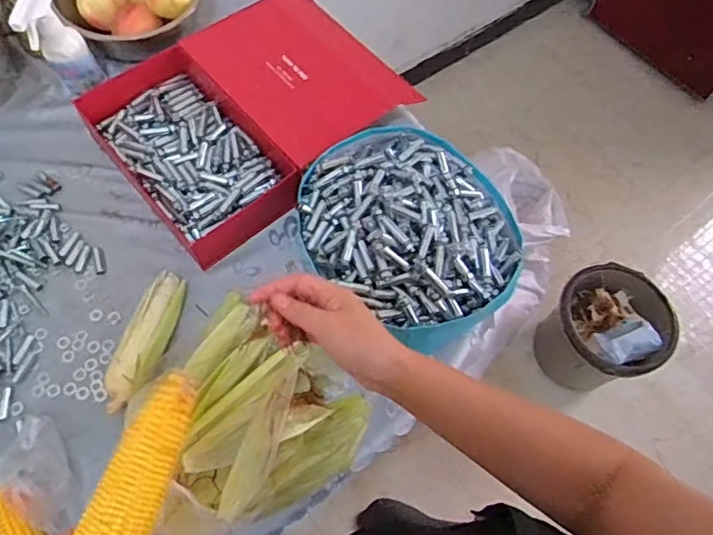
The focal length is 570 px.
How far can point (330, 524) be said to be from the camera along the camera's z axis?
1.377 meters

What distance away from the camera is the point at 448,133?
71.95 inches

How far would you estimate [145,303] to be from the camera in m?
0.721

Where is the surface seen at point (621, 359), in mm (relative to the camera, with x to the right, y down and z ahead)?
(616, 214, 1324)

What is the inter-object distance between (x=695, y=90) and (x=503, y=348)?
5.451 feet

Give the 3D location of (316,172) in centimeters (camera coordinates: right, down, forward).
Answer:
(-5.4, -12.7, 76.5)

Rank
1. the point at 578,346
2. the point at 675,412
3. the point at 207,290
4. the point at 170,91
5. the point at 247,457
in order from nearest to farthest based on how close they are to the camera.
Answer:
the point at 247,457, the point at 207,290, the point at 170,91, the point at 578,346, the point at 675,412

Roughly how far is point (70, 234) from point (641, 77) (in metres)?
1.860

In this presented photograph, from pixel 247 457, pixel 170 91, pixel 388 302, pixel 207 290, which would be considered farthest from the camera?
pixel 170 91

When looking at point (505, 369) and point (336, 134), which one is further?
point (505, 369)

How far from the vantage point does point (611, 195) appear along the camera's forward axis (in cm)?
177.0

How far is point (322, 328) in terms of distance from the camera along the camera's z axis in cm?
44.4

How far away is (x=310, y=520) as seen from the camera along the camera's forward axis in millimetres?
1377

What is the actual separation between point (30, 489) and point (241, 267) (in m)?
0.358

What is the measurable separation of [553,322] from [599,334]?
5.61 inches

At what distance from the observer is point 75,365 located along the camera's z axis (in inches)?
28.77

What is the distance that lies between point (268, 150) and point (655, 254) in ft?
4.739

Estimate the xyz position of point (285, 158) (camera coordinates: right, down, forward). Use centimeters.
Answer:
(-9.9, -15.2, 79.7)

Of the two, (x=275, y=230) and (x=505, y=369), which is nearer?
(x=275, y=230)

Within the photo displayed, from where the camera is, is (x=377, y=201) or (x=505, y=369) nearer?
(x=377, y=201)

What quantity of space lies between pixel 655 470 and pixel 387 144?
21.53 inches

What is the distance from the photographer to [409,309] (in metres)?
0.694

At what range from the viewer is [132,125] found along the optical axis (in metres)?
0.840
